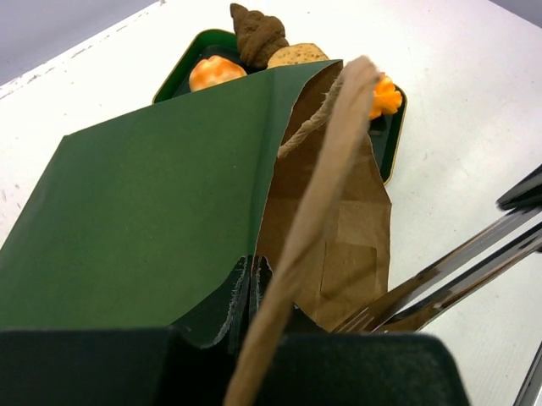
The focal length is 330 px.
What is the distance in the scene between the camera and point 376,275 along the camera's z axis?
0.236 metres

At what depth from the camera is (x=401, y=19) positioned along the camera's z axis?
1.852 ft

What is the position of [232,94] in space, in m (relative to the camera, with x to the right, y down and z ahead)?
(-0.026, -0.067, 0.197)

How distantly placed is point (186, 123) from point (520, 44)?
635mm

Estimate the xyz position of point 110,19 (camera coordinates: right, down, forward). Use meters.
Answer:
(-0.258, -0.290, 0.507)

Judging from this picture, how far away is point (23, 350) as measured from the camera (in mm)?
32

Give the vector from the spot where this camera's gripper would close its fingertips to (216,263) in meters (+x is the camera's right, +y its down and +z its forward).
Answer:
(-0.022, 0.004, 0.016)

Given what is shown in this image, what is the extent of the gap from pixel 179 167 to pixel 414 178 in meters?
0.329

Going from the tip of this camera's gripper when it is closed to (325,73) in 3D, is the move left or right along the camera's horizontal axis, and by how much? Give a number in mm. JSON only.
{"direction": "right", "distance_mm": 33}

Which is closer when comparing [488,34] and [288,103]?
[288,103]

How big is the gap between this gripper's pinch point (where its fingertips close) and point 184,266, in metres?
0.047

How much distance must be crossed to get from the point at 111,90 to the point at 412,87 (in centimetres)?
43.6

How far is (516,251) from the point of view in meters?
0.159

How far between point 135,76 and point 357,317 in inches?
17.05

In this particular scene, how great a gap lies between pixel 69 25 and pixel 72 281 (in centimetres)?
45.8

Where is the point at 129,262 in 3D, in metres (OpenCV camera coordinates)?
(-0.084, 0.033, 0.188)

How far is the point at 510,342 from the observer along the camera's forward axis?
13.64 inches

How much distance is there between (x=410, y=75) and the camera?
1.664 feet

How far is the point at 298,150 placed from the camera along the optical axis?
0.677 ft

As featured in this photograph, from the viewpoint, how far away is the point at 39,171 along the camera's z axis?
0.387m

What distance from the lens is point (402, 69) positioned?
51.1cm

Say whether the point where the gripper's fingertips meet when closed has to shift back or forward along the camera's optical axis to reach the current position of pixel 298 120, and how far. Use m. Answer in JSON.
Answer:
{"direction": "forward", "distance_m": 0.035}

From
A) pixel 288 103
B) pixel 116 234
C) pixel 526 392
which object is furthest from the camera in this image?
pixel 526 392

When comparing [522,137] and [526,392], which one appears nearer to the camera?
[526,392]

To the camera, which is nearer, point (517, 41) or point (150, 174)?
point (150, 174)

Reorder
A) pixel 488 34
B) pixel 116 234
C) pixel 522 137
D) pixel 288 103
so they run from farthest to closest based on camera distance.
pixel 488 34, pixel 522 137, pixel 116 234, pixel 288 103

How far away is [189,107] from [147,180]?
54 millimetres
